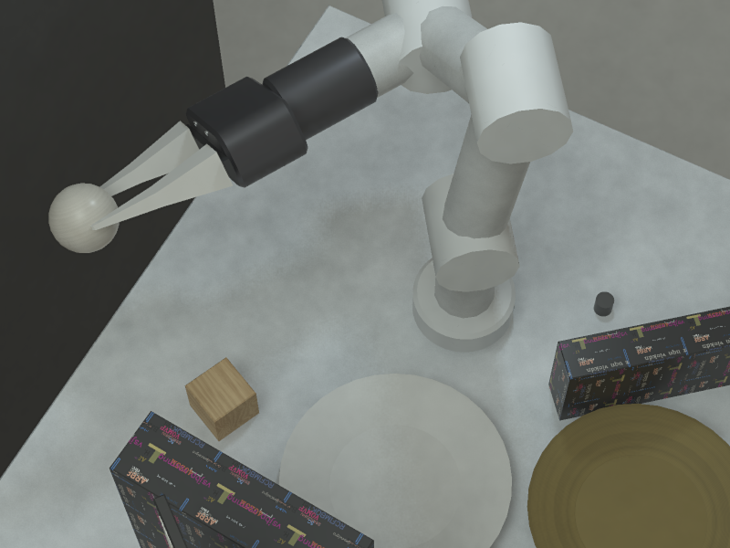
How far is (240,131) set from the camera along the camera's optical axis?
4.201ft

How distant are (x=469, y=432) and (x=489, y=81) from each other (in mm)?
389

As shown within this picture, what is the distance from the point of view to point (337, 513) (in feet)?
4.741

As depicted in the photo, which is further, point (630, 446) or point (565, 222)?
point (565, 222)

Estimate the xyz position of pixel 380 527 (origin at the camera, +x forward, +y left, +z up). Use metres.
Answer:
(1.439, -0.014, -0.226)

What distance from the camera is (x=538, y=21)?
2.596 m

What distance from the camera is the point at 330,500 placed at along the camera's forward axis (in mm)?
1451

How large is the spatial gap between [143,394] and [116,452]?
0.204 ft

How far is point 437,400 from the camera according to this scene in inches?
58.48

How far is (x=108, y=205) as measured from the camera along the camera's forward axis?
1.298 m

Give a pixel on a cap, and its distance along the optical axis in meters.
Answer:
(603, 304), 1.528 meters

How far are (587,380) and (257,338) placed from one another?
1.050 ft

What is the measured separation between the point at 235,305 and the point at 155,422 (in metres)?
0.375

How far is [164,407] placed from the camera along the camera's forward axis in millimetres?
1500

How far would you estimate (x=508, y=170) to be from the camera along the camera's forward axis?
1283 millimetres

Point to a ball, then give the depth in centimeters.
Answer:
(80,216), 128.4 centimeters

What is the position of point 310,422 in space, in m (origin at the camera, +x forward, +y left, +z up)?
(1.473, 0.050, -0.135)

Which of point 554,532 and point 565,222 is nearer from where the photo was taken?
point 554,532
